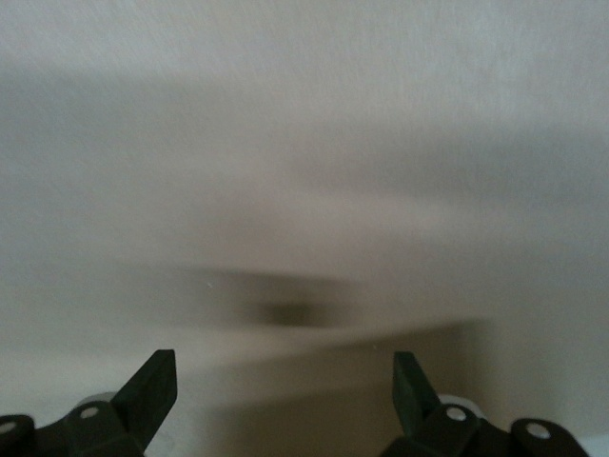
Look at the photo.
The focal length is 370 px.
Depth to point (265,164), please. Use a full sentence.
The camera is separated from point (265,164) by 16.6 cm.
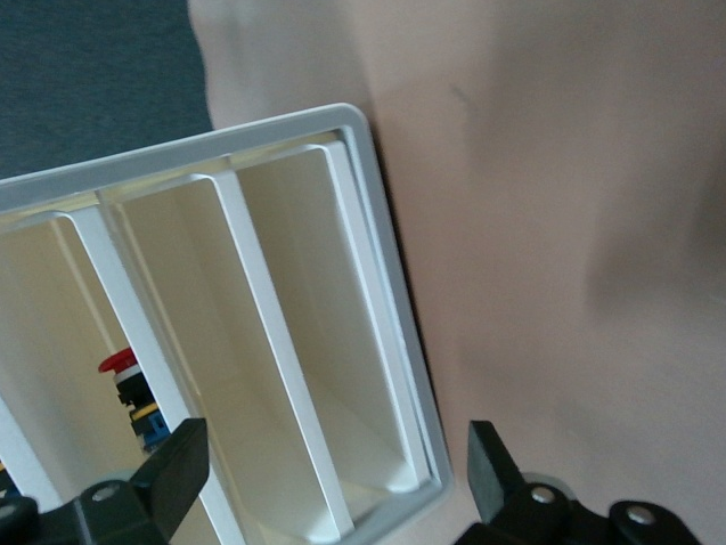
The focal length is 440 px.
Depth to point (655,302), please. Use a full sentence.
The camera is separated from point (655,302) by 14.5 cm.
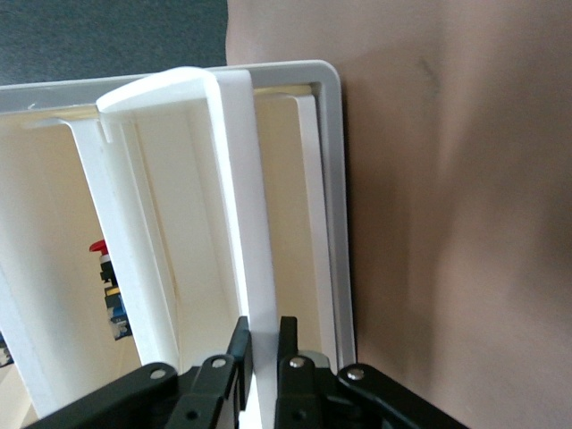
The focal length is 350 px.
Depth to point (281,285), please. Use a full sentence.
The camera is separated from point (281,285) by 34.7 cm.
